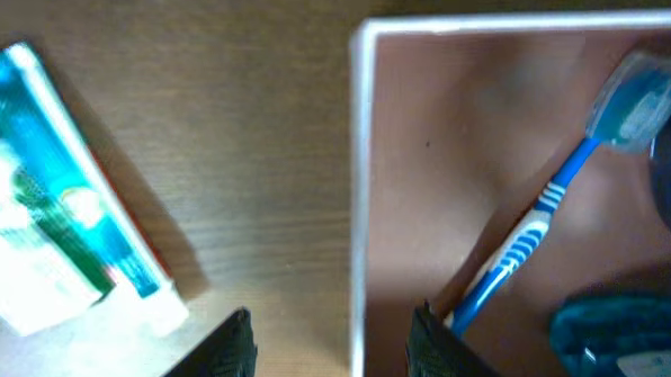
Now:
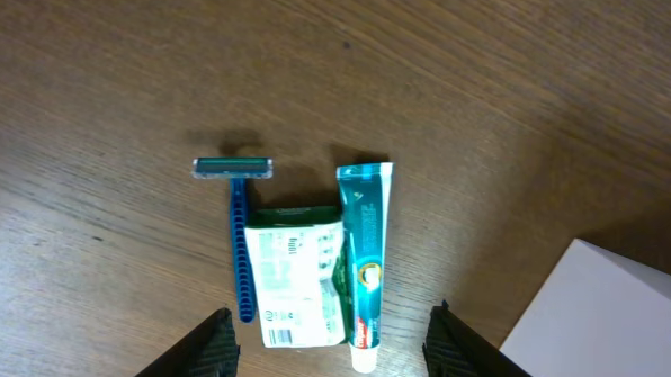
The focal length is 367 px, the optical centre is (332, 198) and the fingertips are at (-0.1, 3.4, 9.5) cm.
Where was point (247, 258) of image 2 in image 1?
out of view
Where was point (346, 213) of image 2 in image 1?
[2, 135]
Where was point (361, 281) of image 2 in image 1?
[71, 216]
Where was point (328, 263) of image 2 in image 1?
out of view
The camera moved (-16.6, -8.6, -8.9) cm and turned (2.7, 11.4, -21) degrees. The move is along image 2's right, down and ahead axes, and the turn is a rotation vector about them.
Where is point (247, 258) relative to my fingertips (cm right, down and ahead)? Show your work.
In image 1: out of view, so can't triangulate
Depth ~ 23.3 cm
Right of the camera = (x - centre x) * depth / focal length = (247 - 332) * 23.3 / 367 = -5.4 cm
Down from the camera = (y - centre y) * depth / focal length = (258 - 198) * 23.3 / 367 = 3.8 cm
From the fingertips = (right, down, depth) - fingertips = (-5.4, 3.8, 23.3) - (-0.1, 3.4, 9.5) = (-5.3, 0.4, 13.8) cm
Between the fingers? no
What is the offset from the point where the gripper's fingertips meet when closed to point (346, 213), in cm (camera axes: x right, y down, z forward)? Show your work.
In image 1: (2, 135)
Lens distortion: small
Corrected for the turn = (2, 135) rotated by (-2.7, -11.4, 21) degrees = (-95, -12)
Parallax in x = -95 - 346 = -441 px
Pixels from centre = -95 - 332 = -427 px
Depth = (focal length * move right - pixels from centre * move ahead) / parallax = (367 * (-16.6) - (-427) * (-8.9)) / (-441) = (-6092.2 - 3800.3) / (-441) = -9892.5 / (-441) = 22.4 cm
Right of the camera = (x - centre x) * depth / focal length = (346 - 332) * 22.4 / 367 = 0.9 cm
Down from the camera = (y - centre y) * depth / focal length = (213 - 198) * 22.4 / 367 = 0.9 cm
From the fingertips = (right, down, depth) - fingertips = (0.9, 0.9, 22.4) - (-0.1, 3.4, 9.5) = (1.0, -2.5, 12.9) cm
Between the fingers? no
